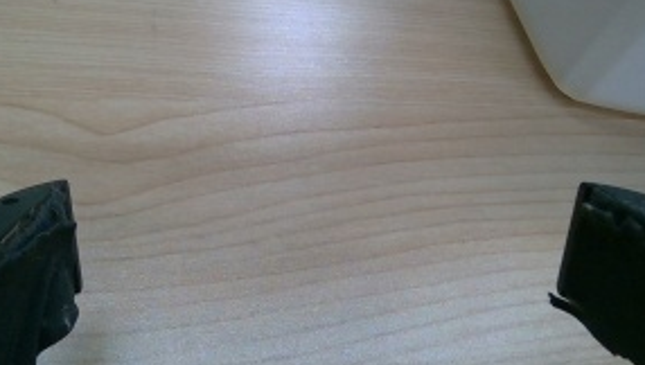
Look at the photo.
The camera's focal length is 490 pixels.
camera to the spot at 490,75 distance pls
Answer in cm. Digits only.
20.1

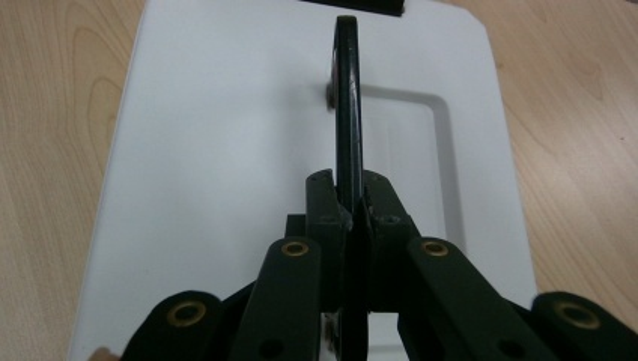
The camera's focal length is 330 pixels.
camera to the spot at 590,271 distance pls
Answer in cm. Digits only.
18.4

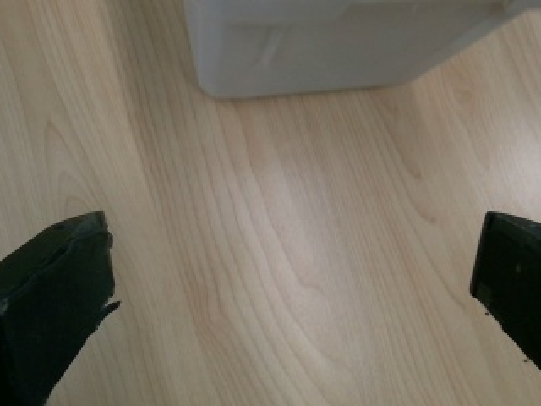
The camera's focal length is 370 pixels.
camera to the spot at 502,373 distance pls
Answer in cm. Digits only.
26.7

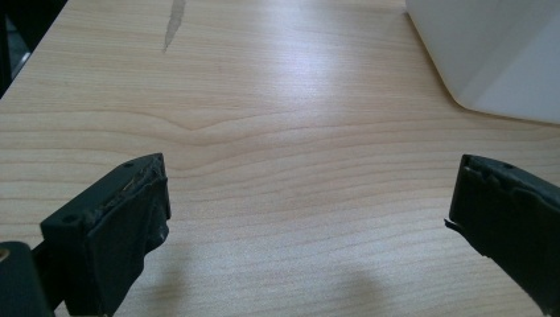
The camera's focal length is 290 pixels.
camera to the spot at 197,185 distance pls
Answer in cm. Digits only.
12.6

